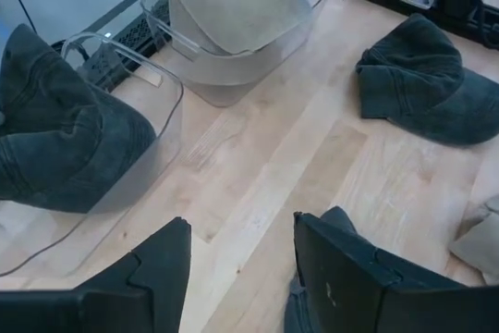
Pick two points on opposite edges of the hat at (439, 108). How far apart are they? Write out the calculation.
Actual size: about 19.6 cm
Edges: (372, 47), (477, 143)
Size in the image = sqrt((477 - 372)^2 + (143 - 47)^2) = 142 px
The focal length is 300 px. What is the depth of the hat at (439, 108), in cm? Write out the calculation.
Distance = focal length * actual size / size in the image = 300 * 19.6 / 142 = 41.4 cm
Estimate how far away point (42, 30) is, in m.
1.740
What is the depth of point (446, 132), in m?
0.402
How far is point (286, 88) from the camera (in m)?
0.455
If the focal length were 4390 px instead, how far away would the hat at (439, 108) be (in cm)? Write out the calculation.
Distance = focal length * actual size / size in the image = 4390 * 19.6 / 142 = 605.9 cm
